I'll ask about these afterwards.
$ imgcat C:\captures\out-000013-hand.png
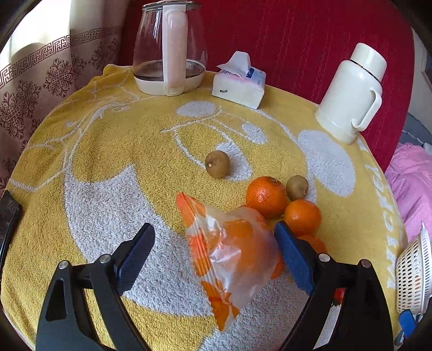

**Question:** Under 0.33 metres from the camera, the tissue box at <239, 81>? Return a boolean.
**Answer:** true

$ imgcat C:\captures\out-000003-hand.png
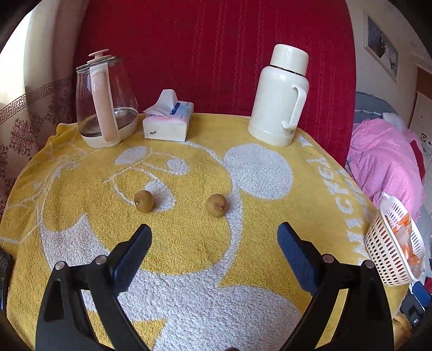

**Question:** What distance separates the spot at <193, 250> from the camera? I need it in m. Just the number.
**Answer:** 0.168

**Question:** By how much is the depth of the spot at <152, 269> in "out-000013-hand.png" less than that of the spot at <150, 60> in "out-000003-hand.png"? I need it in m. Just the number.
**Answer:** 0.453

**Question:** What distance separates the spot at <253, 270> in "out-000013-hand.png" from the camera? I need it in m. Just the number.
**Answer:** 0.073

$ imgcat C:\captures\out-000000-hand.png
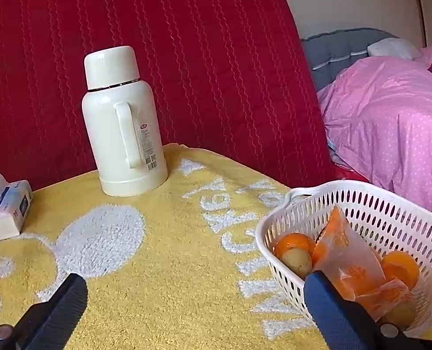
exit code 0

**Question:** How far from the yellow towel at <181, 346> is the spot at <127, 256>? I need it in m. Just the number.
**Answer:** 0.140

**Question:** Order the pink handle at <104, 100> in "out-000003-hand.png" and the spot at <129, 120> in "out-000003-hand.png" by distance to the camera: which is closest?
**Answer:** pink handle at <104, 100> in "out-000003-hand.png"

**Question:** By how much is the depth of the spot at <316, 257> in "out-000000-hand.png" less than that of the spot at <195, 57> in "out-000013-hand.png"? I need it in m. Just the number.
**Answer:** 0.074

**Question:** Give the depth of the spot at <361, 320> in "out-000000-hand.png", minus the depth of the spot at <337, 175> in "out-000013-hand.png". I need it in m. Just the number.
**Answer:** -0.139

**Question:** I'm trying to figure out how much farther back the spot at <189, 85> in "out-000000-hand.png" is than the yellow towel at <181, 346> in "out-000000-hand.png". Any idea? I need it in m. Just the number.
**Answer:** 0.709

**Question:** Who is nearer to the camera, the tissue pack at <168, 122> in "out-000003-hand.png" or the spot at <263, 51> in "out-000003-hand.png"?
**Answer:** tissue pack at <168, 122> in "out-000003-hand.png"

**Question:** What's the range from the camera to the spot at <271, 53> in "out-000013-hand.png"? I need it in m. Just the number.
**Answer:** 0.515

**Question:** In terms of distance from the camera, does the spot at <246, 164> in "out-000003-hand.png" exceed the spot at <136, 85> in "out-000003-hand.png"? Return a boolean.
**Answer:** false

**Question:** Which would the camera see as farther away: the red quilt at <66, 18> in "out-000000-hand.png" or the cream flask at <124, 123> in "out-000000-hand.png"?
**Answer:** red quilt

